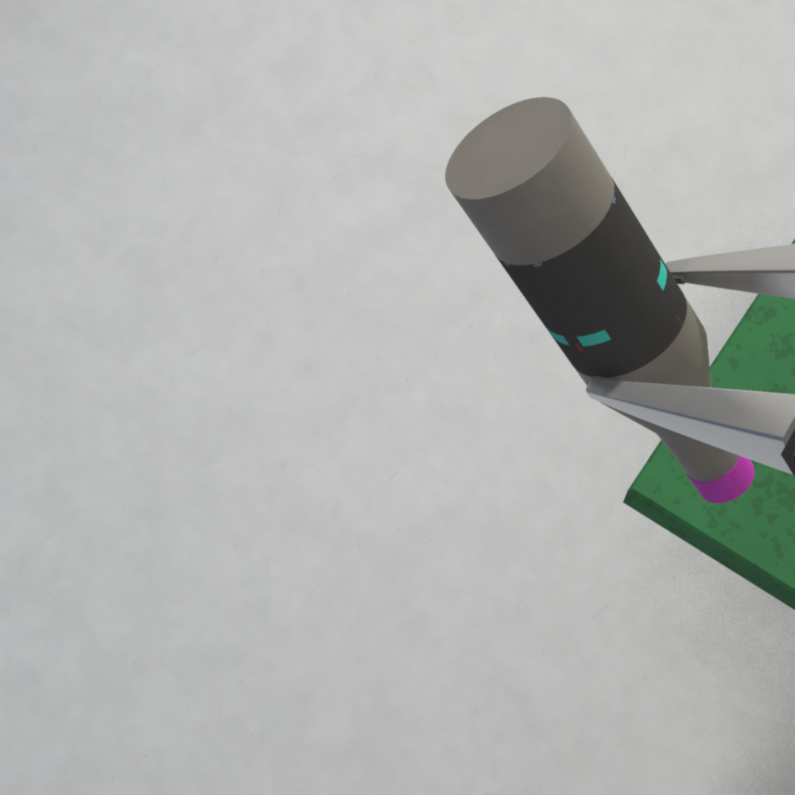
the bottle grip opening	2.3 inches.
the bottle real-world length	5.5 inches.
